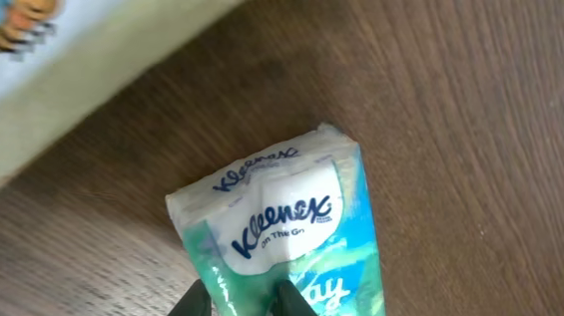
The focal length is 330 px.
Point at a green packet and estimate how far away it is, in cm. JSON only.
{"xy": [272, 218], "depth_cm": 8.2}
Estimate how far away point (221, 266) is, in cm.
8.3
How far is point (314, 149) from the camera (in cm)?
8.9
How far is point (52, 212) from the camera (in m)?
0.09
